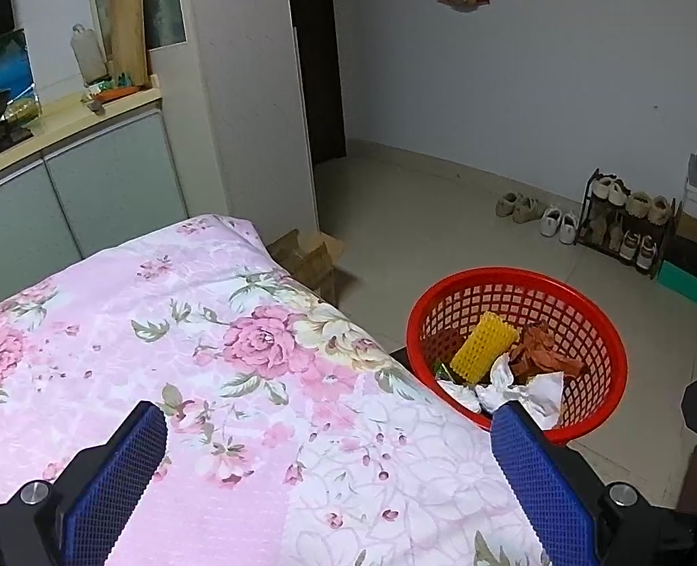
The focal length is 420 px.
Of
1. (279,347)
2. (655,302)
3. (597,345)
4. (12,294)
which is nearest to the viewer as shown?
(279,347)

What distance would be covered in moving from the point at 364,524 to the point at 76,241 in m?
1.182

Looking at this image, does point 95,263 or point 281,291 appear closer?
point 281,291

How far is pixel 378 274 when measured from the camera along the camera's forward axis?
1.549 metres

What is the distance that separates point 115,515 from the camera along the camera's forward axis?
71 mm

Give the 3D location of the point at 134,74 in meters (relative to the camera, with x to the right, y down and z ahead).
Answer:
(-0.626, -0.627, 1.012)

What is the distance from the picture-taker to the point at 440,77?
1.950 metres

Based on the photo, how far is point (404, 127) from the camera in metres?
2.287

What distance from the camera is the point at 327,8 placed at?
203.7cm

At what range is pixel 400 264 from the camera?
1.593m

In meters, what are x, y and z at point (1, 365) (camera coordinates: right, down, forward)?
(-0.352, 0.082, 0.311)

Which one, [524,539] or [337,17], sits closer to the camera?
[524,539]

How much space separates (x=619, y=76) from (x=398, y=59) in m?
1.177

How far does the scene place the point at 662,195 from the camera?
1.436m

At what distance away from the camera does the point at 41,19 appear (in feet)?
3.299

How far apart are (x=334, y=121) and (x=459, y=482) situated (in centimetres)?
249.2

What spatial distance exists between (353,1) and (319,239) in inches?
62.92

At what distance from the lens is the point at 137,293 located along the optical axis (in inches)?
15.44

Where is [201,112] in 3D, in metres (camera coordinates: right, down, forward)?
(-0.366, -0.436, 0.953)

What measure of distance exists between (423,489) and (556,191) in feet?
6.483

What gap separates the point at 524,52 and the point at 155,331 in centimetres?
191.2

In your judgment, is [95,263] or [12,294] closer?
[95,263]

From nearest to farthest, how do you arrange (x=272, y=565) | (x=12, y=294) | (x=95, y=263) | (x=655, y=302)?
(x=272, y=565)
(x=95, y=263)
(x=12, y=294)
(x=655, y=302)
